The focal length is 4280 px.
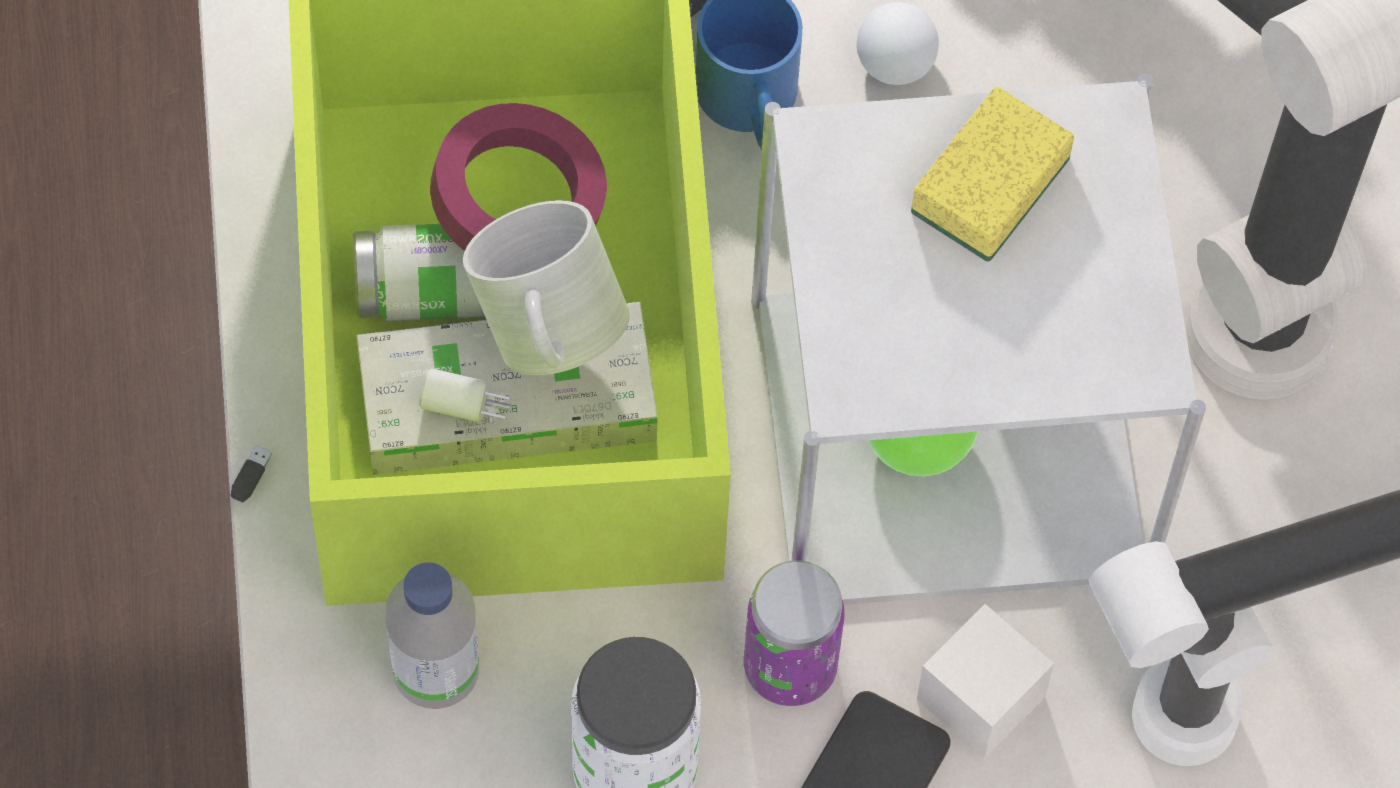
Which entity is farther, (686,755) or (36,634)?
(36,634)

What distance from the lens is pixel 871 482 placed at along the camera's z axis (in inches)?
111.29

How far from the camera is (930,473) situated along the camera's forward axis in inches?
110.16

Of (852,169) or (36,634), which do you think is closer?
(852,169)

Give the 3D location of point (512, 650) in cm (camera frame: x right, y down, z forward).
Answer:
(-12.2, 16.7, 278.2)

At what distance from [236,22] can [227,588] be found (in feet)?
2.182

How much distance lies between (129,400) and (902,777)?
1.044 meters

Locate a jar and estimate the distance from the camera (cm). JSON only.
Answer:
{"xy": [635, 718], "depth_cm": 261.4}

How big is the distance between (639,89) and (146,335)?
776mm

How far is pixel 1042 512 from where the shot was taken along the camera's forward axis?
2820mm

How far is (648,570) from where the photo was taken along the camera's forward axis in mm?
2780

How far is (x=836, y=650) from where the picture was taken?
2.717 m

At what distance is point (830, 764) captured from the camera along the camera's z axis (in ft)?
9.004

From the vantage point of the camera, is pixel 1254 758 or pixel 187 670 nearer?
pixel 1254 758

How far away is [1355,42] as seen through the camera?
2490 millimetres

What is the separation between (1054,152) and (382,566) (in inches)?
20.06

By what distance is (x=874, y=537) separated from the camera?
9.219ft

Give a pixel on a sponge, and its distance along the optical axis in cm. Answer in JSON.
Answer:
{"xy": [992, 174], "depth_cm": 259.6}

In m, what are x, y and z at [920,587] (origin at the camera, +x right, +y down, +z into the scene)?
(0.144, 0.126, 2.796)
